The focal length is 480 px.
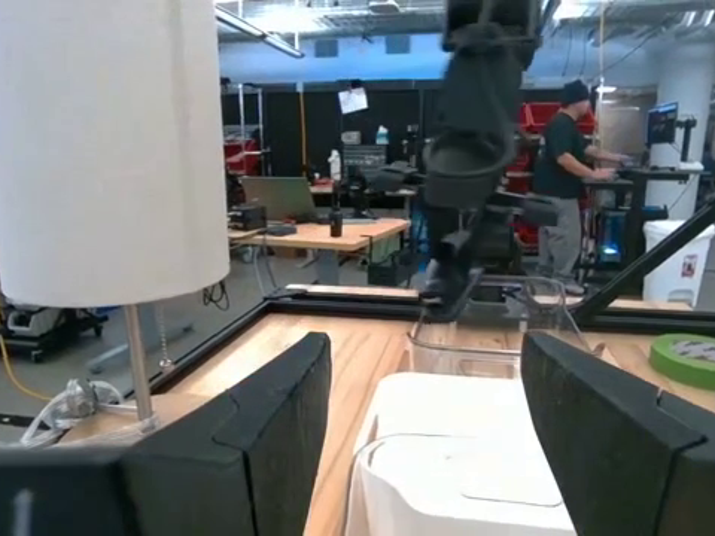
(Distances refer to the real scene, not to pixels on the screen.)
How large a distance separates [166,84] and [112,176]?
68 mm

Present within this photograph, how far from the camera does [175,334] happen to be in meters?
3.125

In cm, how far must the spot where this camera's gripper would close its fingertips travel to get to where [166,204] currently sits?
26.9

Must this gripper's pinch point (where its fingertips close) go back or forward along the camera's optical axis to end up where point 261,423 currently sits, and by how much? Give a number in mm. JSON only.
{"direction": "back", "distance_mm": 43}

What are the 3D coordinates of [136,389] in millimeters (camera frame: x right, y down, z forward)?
(-185, 102, 413)

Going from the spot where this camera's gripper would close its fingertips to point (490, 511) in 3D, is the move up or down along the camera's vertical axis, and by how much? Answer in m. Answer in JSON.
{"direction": "down", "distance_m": 0.122}

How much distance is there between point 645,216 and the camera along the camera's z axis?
383.6cm

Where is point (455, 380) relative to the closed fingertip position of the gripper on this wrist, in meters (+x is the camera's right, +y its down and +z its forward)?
(0.065, 0.074, 0.292)

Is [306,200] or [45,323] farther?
[45,323]

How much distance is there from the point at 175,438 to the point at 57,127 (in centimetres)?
29.7

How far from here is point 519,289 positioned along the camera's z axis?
714 mm

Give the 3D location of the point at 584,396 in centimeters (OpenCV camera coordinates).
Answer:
(3.8, 2.1, 7.7)

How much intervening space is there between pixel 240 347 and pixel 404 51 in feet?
14.960

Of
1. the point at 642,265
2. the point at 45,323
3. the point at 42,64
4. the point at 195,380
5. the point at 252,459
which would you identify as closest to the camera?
the point at 252,459

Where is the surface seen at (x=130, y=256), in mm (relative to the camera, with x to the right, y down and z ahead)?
(-147, -7, 322)

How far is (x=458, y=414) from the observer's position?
402 mm

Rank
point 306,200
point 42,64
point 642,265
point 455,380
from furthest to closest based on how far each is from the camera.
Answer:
point 306,200, point 642,265, point 455,380, point 42,64

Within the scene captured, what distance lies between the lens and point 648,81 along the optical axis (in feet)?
13.943

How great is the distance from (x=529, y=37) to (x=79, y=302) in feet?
1.266

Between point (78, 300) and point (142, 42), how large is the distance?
16.6 cm

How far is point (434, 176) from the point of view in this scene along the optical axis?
15.71 inches

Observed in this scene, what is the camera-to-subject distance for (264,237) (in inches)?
82.19

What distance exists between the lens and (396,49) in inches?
182.99

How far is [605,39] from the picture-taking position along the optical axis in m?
4.266

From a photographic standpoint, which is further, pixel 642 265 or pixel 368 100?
pixel 368 100

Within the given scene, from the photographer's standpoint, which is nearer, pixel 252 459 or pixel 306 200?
pixel 252 459

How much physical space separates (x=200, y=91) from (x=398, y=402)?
280 mm
